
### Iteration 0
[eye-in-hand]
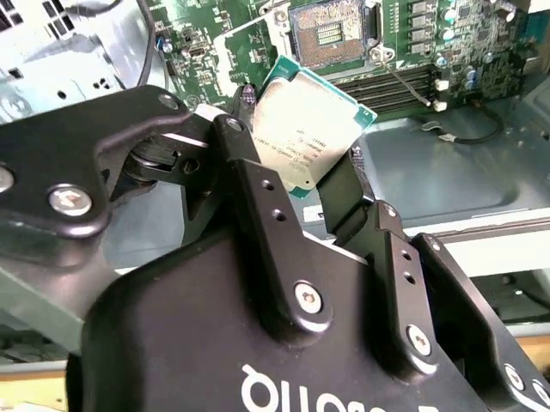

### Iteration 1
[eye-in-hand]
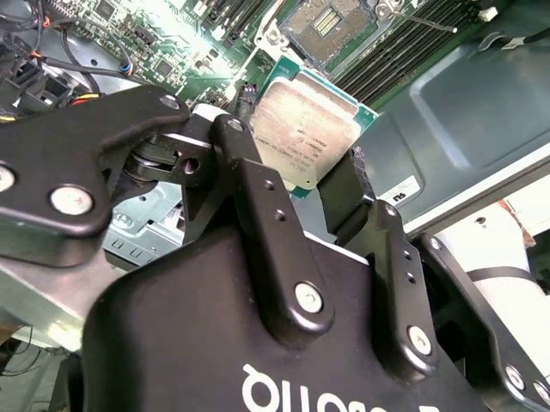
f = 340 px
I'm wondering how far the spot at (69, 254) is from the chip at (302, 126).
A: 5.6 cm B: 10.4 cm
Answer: B
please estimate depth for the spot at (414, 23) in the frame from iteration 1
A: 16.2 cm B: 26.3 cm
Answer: B
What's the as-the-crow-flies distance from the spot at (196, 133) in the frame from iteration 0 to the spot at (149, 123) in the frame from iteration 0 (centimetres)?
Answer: 2.1 cm
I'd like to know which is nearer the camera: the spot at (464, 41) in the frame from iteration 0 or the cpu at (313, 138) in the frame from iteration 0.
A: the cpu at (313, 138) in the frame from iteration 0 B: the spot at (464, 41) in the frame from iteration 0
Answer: A
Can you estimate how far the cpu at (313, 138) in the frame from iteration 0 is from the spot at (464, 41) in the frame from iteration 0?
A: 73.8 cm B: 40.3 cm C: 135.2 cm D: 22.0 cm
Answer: D
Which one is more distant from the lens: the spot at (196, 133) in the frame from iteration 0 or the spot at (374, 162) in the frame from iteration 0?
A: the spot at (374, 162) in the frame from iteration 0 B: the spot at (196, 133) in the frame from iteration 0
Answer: A
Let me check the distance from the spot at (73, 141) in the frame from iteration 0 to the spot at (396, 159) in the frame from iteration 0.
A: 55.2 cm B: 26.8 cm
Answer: B
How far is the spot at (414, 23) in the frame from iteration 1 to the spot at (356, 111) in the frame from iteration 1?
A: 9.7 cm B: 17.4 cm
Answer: B
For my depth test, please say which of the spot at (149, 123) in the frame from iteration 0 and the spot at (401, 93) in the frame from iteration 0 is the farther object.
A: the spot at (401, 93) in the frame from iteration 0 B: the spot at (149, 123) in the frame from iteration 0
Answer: A
